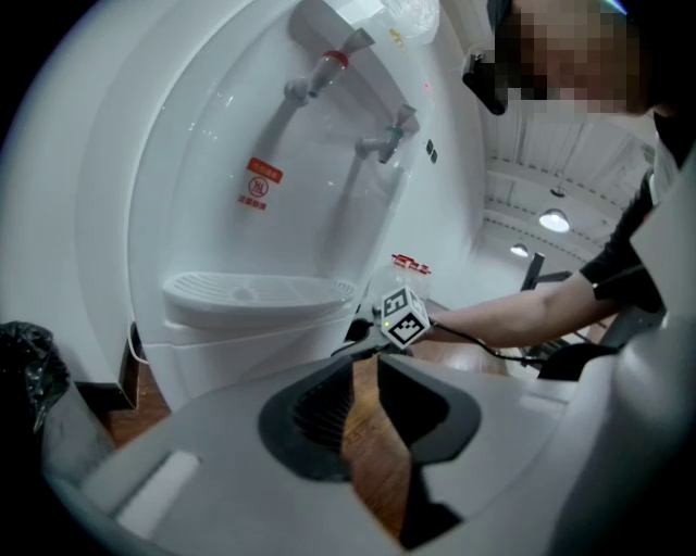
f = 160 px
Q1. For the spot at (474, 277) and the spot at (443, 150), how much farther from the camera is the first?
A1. The gap is 321.4 centimetres.

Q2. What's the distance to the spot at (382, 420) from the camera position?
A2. Roughly 44.8 centimetres.

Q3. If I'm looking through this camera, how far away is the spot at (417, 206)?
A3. 118.1 centimetres, roughly.

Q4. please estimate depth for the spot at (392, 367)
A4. Around 8.7 centimetres.

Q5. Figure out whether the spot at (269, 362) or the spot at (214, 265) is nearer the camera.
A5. Going with the spot at (214, 265).

